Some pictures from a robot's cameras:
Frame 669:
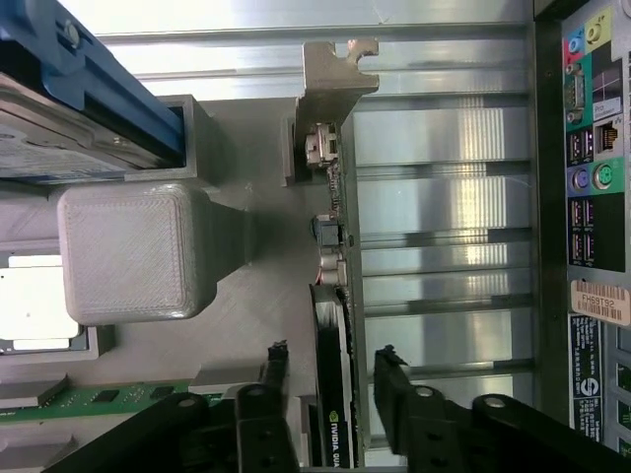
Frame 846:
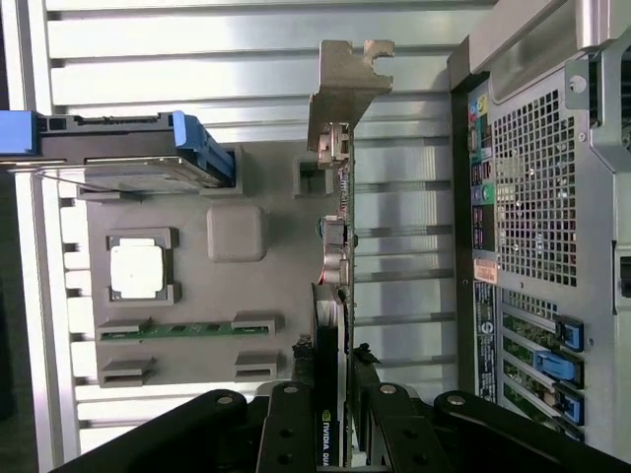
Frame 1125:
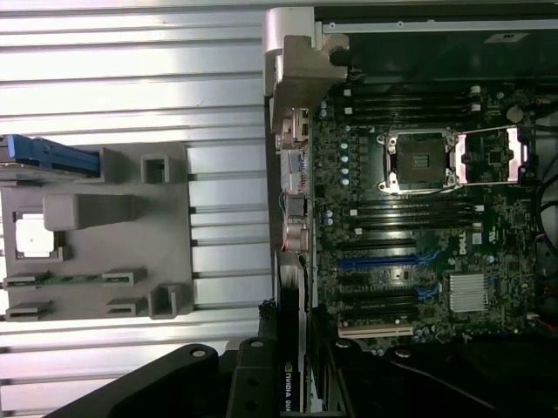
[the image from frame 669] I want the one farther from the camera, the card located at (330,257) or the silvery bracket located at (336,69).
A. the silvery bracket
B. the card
B
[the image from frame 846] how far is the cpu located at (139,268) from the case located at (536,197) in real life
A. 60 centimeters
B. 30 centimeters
B
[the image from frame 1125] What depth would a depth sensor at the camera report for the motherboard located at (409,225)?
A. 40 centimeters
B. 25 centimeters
A
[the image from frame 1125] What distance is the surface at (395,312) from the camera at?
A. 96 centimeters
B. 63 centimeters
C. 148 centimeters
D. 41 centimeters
D
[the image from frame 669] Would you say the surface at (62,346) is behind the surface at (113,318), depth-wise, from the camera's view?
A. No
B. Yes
B
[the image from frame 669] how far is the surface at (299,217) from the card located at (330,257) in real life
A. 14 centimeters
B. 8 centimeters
B
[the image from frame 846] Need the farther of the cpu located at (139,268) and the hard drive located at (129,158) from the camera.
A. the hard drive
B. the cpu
B
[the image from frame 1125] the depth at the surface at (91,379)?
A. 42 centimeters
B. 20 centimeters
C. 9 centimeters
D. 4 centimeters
A
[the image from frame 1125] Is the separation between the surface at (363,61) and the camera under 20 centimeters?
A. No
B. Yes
A
